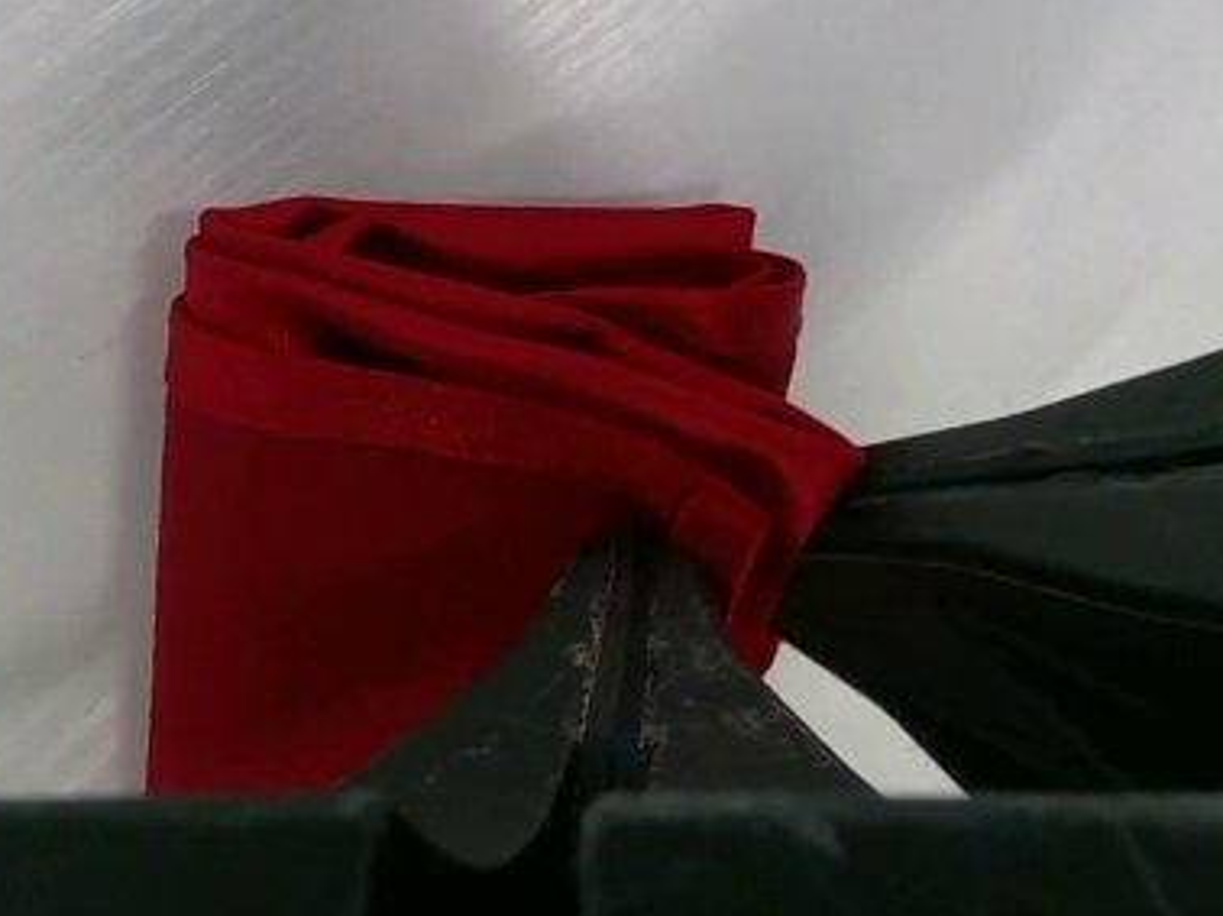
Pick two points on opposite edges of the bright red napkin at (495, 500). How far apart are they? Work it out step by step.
Actual span ≈ 7.5 cm
Endpoints: (162, 493), (822, 508)
Span in the image = √((822 − 162)² + (508 − 493)²) = 660 px
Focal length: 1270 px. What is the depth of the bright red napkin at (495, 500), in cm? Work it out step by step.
Distance from the camera = focal length × actual span ÷ span in the image = 1270 × 7.5 ÷ 660 = 14.4 cm
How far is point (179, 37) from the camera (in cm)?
13.5
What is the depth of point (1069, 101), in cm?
22.3
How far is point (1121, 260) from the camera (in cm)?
24.6
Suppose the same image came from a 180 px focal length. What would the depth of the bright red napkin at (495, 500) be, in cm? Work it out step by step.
Distance from the camera = focal length × actual span ÷ span in the image = 180 × 7.5 ÷ 660 = 2.0 cm
